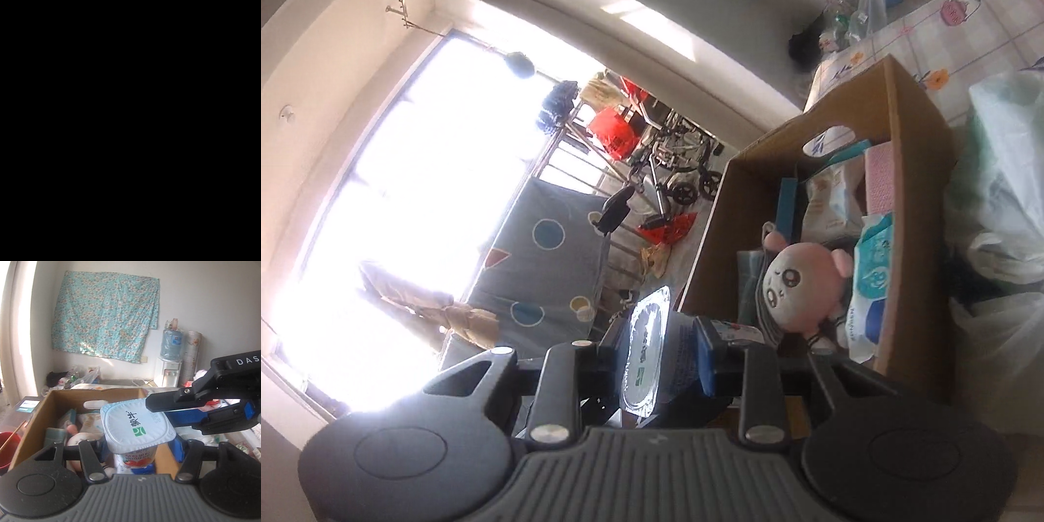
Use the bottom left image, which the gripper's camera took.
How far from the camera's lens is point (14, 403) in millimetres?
1343

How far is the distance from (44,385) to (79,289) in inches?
51.37

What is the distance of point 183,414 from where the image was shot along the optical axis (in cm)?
15.7

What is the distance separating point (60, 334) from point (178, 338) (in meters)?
1.537

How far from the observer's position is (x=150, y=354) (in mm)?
2055

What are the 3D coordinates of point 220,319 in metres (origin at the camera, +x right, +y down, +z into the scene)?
(1.383, -1.148, 1.853)

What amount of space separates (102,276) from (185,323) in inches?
51.94

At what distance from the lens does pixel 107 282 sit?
155.9cm

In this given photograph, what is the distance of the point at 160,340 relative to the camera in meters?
1.974

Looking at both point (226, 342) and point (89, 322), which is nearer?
point (89, 322)

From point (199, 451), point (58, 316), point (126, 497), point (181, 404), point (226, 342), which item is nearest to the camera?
point (126, 497)

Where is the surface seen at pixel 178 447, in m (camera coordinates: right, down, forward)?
(0.035, 0.041, 0.101)

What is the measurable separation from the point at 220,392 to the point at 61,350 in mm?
2070

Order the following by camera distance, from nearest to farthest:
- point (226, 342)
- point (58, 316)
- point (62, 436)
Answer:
point (62, 436) < point (58, 316) < point (226, 342)

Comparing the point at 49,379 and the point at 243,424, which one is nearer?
the point at 243,424

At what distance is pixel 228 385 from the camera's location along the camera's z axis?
10.3 cm

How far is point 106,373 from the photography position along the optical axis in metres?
2.105

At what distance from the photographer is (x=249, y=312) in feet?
5.843

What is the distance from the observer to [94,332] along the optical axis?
1829 mm

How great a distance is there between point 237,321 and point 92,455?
284.2cm

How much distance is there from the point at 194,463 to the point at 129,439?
0.206 ft

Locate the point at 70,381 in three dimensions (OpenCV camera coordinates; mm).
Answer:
(-734, -126, 1751)

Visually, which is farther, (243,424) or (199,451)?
(243,424)
